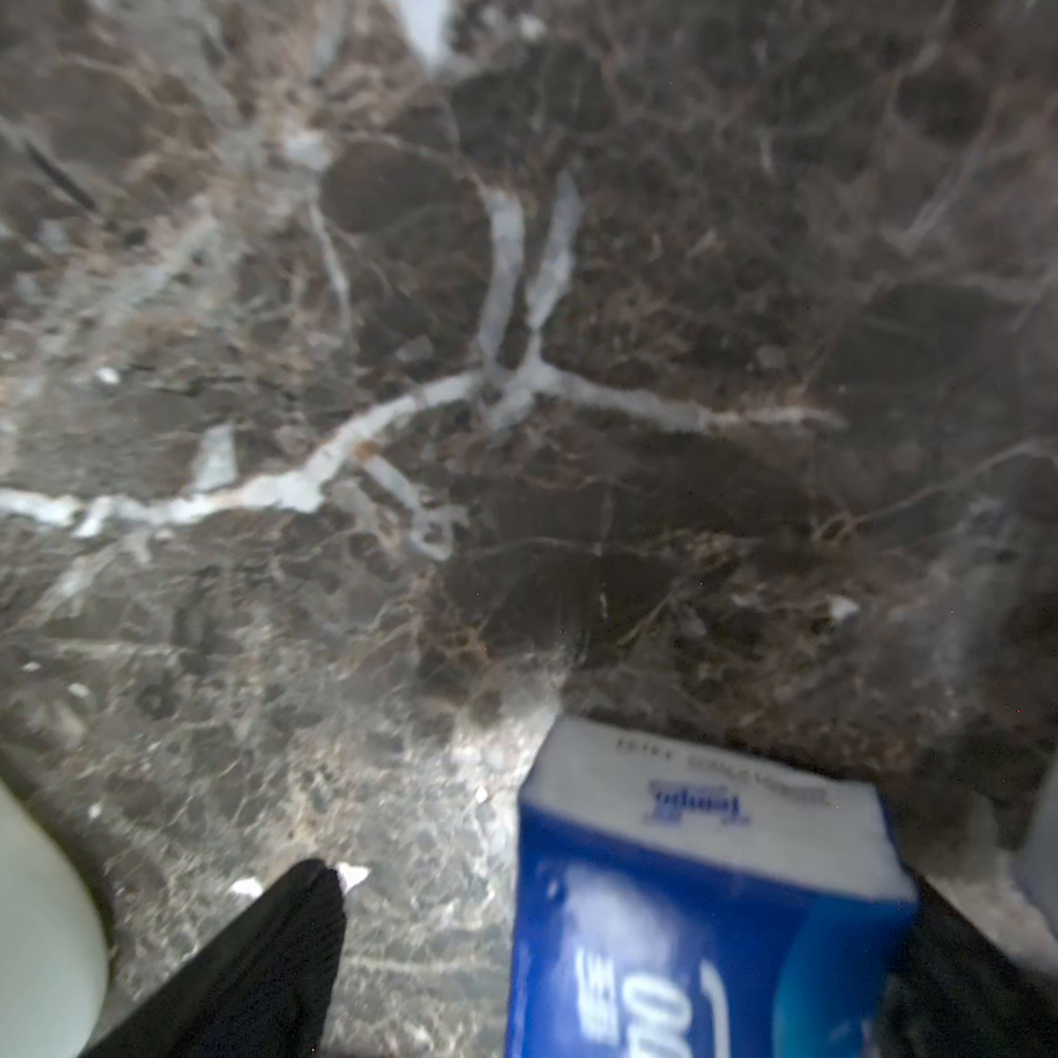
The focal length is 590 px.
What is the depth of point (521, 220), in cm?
8.6
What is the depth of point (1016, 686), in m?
0.09
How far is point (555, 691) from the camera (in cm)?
10.5
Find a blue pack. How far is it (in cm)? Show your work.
Pixel: (698, 914)
Opposite edges: (517, 886), (918, 909)
Apparent size = sqrt((918 - 517)**2 + (909 - 886)**2) = 402 px
Real size ~ 5.2 cm
Depth = focal length * real size / apparent size = 590 * 5.2 / 402 = 7.6 cm
